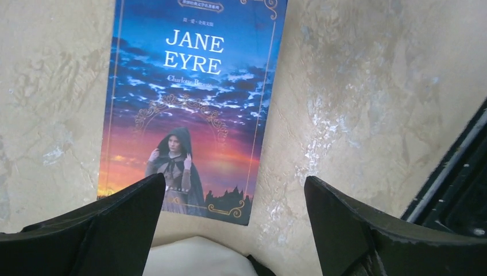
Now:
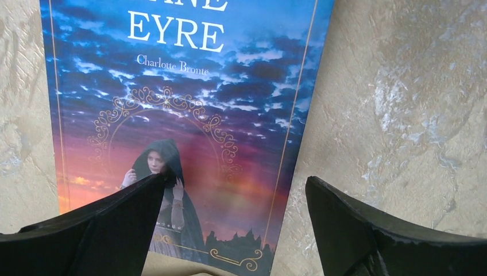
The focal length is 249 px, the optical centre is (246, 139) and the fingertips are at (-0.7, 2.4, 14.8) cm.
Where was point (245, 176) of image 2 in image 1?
[232, 149]
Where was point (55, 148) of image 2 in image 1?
[104, 135]
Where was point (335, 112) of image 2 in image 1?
[285, 113]
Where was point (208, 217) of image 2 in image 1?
[207, 180]
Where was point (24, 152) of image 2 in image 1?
[66, 146]
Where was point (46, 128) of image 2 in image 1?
[87, 126]
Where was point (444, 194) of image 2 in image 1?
[355, 165]
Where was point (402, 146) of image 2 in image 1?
[327, 134]
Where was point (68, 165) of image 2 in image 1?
[111, 147]
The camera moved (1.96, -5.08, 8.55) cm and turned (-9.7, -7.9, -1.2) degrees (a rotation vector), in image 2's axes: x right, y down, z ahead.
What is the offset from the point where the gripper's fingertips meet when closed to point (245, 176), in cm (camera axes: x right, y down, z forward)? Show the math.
Match in image 1: (232, 149)
Lens distortion: small
Without the rotation = (232, 149) rotated by (9.7, 7.9, 1.2) degrees = (267, 107)
Parallax in y = 107 - 176 = -69 px
Pixels from centre = 107 - 139 = -32 px
Depth = (focal length × move down - pixels from centre × move ahead) / parallax = (249 × (-5.08) - (-32) × 8.55) / (-69) = (-1264.92 - (-273.6)) / (-69) = -991.32 / (-69) = 14.4 cm
Right of the camera = (x - centre x) × depth / focal length = (245 - 246) × 14.4 / 249 = -0.1 cm
Down from the camera = (y - centre y) × depth / focal length = (176 - 139) × 14.4 / 249 = 2.1 cm
Offset = (right, down, depth) - fingertips = (-0.1, 2.1, 14.4) - (-0.7, 2.4, 14.8) = (0.6, -0.3, -0.4) cm
Would closing now pinch that exact spot? yes
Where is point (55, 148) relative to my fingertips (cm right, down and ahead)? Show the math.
Match in image 1: (104, 135)
Lens distortion: small
Without the rotation = (104, 135) rotated by (9.7, 7.9, 1.2) degrees = (145, 91)
Parallax in x = 145 - 55 = 90 px
Pixels from centre = 145 - 246 = -101 px
Depth = (focal length × move right - pixels from centre × move ahead) / parallax = (249 × 1.96 - (-101) × 8.55) / 90 = (488.04 - (-863.55)) / 90 = 1351.59 / 90 = 15.0 cm
Right of the camera ≈ -11.7 cm
Down from the camera ≈ 0.6 cm
Offset = (right, down, depth) - fingertips = (-11.7, 0.6, 15.0) - (-0.7, 2.4, 14.8) = (-11.0, -1.8, 0.2) cm
Would closing now pinch that exact spot? no
